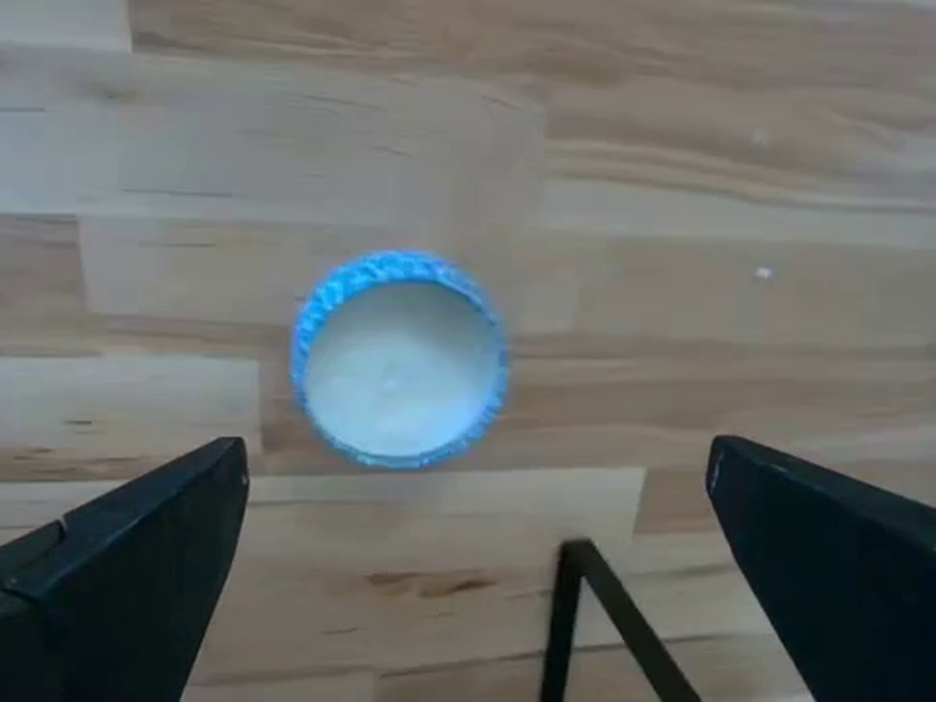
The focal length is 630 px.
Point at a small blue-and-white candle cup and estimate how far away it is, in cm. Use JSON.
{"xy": [400, 363], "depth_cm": 18.7}
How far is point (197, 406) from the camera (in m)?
0.209
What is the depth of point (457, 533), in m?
0.245
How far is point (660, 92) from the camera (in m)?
0.199
